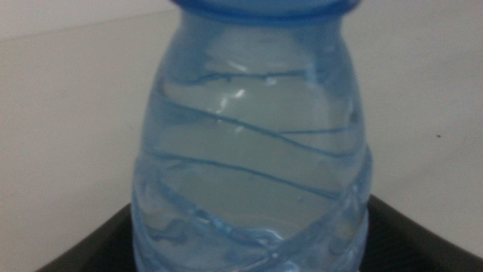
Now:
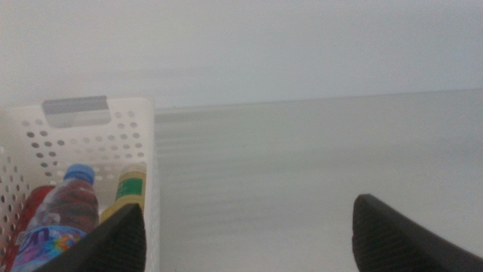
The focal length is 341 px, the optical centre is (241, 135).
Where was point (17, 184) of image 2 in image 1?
out of view
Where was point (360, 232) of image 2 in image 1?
on the gripper
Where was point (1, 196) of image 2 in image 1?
out of view
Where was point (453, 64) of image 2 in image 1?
out of view
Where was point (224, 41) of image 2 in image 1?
out of view
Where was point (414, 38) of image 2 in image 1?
out of view
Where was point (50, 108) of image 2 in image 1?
out of view
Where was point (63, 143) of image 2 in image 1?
out of view
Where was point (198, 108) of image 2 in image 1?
out of view
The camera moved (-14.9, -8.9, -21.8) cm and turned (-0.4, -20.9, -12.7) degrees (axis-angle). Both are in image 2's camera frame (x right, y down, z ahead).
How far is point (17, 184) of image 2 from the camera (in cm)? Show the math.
Same point in image 1: out of view, so can't triangulate
Depth by eye ≈ 42.3 cm
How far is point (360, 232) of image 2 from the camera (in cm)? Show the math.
Same point in image 1: it moves with the camera, so can't triangulate
Depth by eye ≈ 11.3 cm
